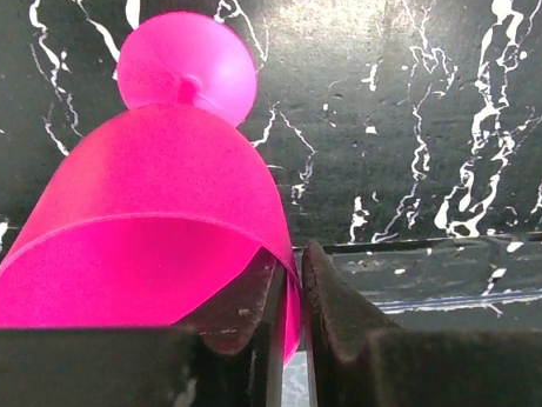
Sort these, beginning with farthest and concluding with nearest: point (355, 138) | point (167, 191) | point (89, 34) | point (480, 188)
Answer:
1. point (480, 188)
2. point (355, 138)
3. point (89, 34)
4. point (167, 191)

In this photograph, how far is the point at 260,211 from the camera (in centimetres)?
12.5

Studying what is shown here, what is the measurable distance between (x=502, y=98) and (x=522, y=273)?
178 millimetres

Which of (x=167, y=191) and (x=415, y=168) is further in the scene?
(x=415, y=168)

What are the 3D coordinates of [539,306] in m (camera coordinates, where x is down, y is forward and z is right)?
(0.094, 0.407, 0.245)

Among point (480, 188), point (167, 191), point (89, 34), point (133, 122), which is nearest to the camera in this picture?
point (167, 191)

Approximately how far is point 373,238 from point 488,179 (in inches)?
3.60

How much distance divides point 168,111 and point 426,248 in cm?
26.4

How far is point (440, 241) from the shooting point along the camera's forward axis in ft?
1.142

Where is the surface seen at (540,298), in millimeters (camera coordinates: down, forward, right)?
(85, 400, 242)

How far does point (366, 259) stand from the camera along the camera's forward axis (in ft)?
1.161

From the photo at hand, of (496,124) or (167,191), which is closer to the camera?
(167,191)

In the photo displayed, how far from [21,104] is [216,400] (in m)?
0.260

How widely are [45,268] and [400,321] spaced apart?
0.327 metres

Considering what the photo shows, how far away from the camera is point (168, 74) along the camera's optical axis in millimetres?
245

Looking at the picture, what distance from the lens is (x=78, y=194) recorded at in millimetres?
110

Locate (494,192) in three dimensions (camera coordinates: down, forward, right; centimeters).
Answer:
(-0.8, 32.1, 16.1)

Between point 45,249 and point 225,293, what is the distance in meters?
0.071

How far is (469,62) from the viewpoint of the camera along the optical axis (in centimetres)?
25.8

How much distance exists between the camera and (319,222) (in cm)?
32.6

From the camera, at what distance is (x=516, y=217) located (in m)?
0.338

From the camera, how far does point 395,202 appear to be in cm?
32.0

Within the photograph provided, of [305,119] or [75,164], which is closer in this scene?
[75,164]
